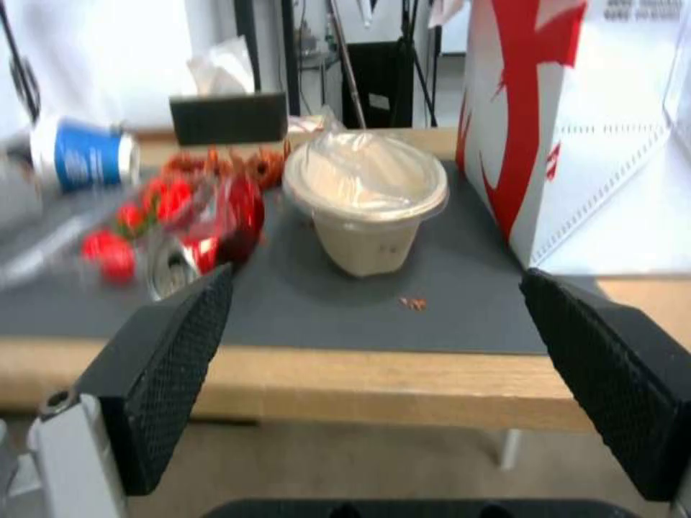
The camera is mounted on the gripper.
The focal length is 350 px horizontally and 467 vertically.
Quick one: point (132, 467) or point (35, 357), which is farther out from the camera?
point (35, 357)
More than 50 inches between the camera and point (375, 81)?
yes
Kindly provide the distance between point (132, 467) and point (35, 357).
10.4 inches
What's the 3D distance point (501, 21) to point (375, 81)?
94.0 inches
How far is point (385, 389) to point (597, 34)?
9.3 inches
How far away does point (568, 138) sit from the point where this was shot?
10.3 inches
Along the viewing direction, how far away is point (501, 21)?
12.7 inches
